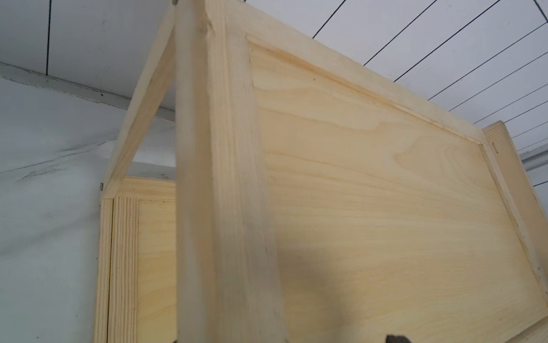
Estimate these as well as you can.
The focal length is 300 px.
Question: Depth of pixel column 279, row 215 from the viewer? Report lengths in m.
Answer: 0.104

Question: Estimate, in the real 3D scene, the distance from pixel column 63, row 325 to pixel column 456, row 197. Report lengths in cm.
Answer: 29.3

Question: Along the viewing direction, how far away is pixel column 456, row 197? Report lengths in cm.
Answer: 19.9

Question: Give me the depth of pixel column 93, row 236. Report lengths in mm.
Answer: 258

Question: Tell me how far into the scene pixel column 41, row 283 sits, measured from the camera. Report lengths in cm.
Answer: 22.6

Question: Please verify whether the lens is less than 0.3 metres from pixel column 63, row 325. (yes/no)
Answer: Yes.

